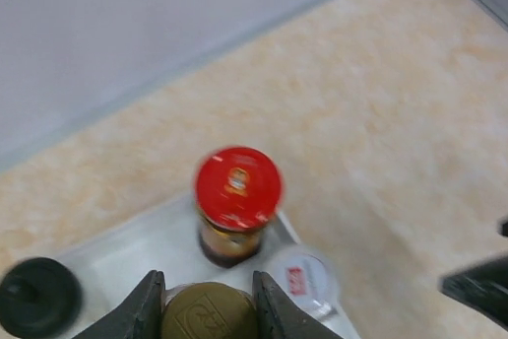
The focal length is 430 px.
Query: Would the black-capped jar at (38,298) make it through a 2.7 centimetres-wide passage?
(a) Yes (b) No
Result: b
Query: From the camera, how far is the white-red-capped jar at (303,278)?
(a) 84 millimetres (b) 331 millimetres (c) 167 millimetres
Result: b
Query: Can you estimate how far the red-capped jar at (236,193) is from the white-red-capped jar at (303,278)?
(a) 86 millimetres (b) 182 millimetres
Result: a
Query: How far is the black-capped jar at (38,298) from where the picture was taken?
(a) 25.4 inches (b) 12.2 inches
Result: b
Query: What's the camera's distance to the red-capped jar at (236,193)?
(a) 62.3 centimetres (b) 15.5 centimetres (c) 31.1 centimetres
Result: c
